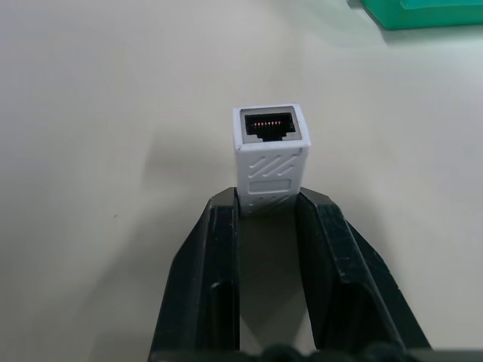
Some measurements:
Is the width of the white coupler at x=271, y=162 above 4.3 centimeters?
no
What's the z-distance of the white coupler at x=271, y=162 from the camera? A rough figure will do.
approximately 8 centimeters
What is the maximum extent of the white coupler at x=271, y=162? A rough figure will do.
approximately 3 centimeters
